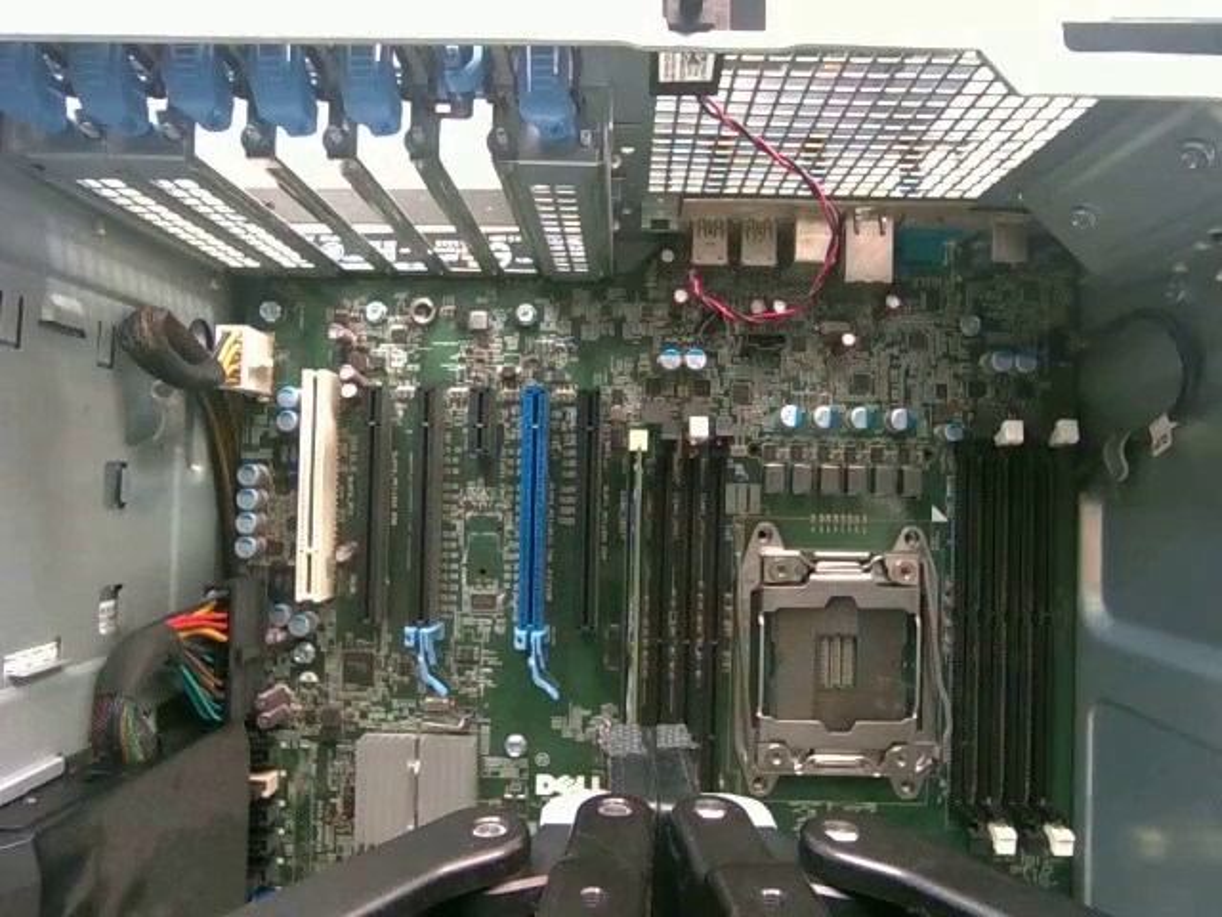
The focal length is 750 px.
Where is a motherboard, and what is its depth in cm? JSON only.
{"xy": [566, 526], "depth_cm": 29.2}
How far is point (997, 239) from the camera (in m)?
0.267
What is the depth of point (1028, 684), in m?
0.286
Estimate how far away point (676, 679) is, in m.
0.286
